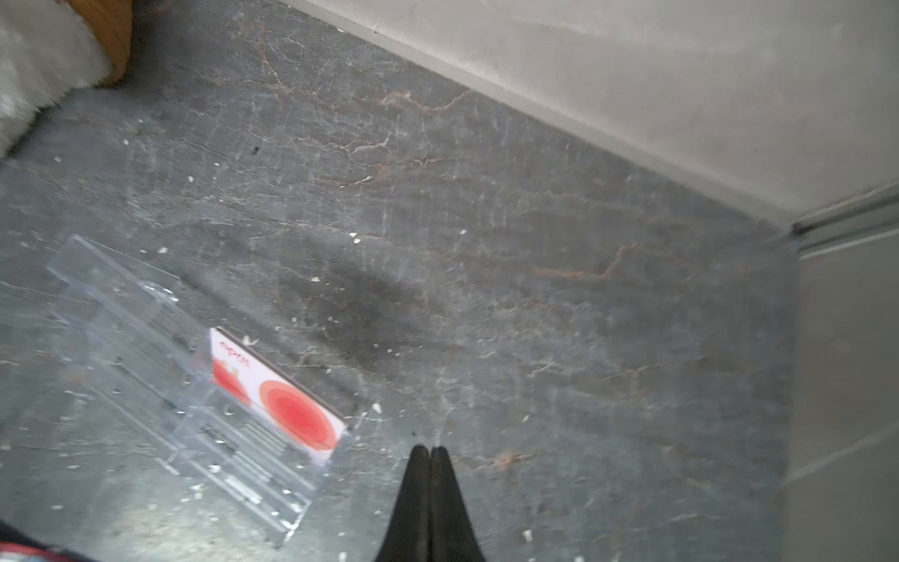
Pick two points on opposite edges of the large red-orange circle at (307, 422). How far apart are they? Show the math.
Physical span ≈ 5.3 cm
Edges: (262, 383), (334, 446)
Apparent span = √((334 - 262)² + (446 - 383)²) = 96 px
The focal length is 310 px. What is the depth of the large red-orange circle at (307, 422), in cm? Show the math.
Depth = focal length · physical span / apparent span = 310 · 5.3 / 96 = 17.1 cm
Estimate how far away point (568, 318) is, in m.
0.312
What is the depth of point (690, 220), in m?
0.354
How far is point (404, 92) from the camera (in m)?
0.352
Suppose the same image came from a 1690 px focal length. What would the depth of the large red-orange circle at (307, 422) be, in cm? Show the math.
Depth = focal length · physical span / apparent span = 1690 · 5.3 / 96 = 93.3 cm
